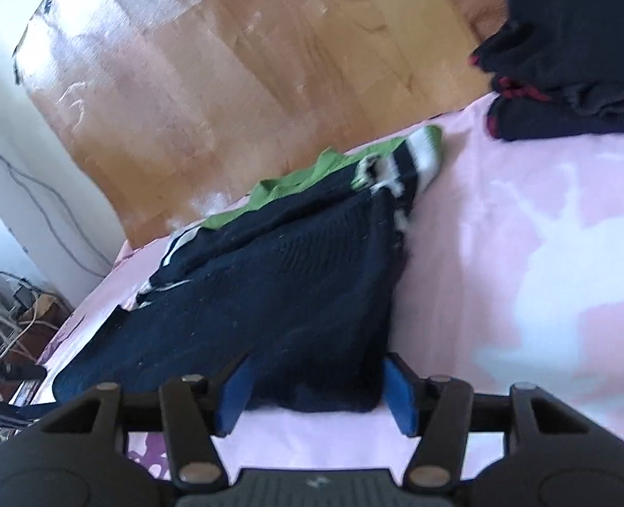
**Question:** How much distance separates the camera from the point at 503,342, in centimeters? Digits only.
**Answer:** 15.4

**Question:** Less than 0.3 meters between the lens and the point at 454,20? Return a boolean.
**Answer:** false

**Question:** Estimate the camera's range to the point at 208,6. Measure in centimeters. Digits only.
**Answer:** 44.5

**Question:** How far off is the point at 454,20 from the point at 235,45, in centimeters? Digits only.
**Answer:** 28.7

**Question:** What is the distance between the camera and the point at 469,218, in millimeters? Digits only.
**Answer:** 240

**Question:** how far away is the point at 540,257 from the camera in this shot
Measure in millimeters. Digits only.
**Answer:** 180

